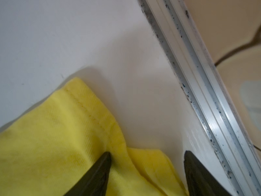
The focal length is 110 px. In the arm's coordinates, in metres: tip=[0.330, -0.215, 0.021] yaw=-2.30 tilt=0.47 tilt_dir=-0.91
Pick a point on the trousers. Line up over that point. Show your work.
Trousers: pixel (63, 136)
Going straight down, the gripper lands at: (145, 157)
Error right in the picture ~ -0.071 m
Error up in the picture ~ 0.018 m
Picture right, in the arm's axes = (cos(yaw), sin(yaw)) = (cos(-2.30), sin(-2.30)) = (-0.666, -0.746)
Picture up, in the arm's axes = (-sin(yaw), cos(yaw)) = (0.746, -0.666)
Move = error right * picture right + error up * picture up = -0.071 * (-0.666, -0.746) + 0.018 * (0.746, -0.666) = (0.061, 0.041) m
New position = tip + move = (0.330, -0.215) + (0.061, 0.041) = (0.391, -0.174) m
Distance to move = sqrt(0.061**2 + 0.041**2) = 0.073 m
Lined up to begin with (within 0.02 m)? 0.073 >= 0.02, so no
